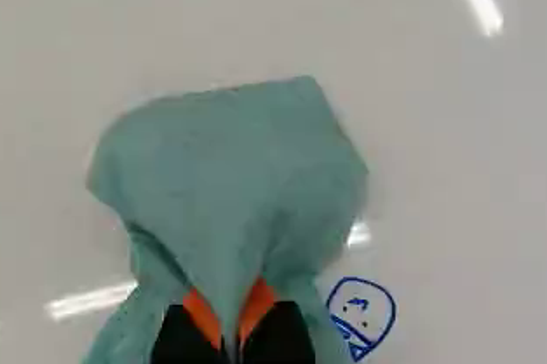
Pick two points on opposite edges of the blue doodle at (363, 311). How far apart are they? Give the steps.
True size ~ 3.7 cm
Endpoints: (345, 278), (380, 342)
Size in the image = sqrt((380 - 345)**2 + (342 - 278)**2) = 73 px
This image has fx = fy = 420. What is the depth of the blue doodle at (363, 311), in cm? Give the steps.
Depth = focal length * true size / size in the image = 420 * 3.7 / 73 = 21.3 cm
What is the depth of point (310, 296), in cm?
21.1
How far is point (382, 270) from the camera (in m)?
0.222
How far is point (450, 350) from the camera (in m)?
0.205
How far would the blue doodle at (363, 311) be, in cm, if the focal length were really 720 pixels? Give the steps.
Depth = focal length * true size / size in the image = 720 * 3.7 / 73 = 36.5 cm
